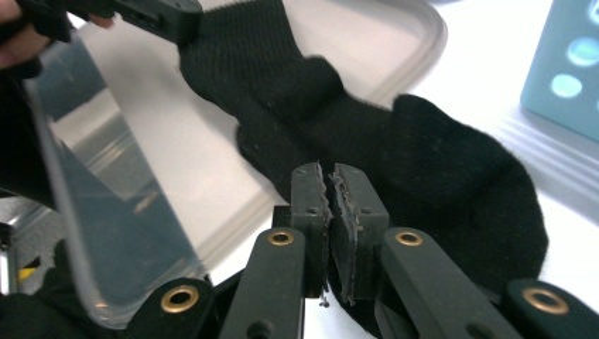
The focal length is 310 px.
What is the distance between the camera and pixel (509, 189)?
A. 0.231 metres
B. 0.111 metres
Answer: B. 0.111 metres
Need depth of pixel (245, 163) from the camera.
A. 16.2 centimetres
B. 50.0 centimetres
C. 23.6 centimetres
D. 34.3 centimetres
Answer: A. 16.2 centimetres
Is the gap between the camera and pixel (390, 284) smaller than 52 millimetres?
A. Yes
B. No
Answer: B. No
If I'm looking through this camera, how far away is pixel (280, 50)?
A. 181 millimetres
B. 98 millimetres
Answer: A. 181 millimetres
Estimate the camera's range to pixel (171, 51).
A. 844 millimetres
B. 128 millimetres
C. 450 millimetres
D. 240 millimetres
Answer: D. 240 millimetres
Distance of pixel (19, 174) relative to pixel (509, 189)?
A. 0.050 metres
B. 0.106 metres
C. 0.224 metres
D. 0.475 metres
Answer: D. 0.475 metres
